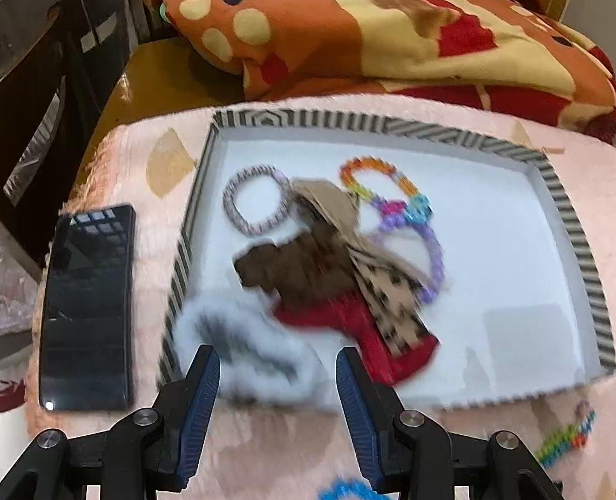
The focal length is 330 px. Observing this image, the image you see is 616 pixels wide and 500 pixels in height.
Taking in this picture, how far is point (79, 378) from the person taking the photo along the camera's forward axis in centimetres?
16.8

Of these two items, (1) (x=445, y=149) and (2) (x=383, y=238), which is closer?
(2) (x=383, y=238)

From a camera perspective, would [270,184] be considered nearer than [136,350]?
No

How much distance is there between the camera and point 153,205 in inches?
9.67

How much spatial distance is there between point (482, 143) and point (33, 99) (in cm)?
48.8

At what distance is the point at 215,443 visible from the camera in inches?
6.51

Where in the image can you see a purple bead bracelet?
[434,259]

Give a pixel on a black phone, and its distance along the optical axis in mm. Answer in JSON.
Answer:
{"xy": [89, 302], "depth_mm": 194}

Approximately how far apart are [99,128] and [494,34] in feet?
1.527

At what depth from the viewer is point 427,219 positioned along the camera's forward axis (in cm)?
25.4

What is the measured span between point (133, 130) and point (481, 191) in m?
0.326

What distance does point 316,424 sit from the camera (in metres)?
0.176

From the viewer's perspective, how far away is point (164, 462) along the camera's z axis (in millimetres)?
59

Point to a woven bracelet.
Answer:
(256, 200)

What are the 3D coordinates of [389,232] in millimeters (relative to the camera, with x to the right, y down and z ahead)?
(61, -13, 245)

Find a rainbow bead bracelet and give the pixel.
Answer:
[380, 178]

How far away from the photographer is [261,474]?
0.159 m

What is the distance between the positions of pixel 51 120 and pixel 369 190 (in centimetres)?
41.5

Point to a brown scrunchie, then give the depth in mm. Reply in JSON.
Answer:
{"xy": [297, 275], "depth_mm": 173}

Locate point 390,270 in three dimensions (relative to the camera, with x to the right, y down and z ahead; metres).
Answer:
(0.045, 0.011, 0.179)

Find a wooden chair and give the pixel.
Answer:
[11,103]

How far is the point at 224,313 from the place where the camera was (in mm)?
159

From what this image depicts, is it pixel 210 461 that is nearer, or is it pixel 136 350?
pixel 210 461
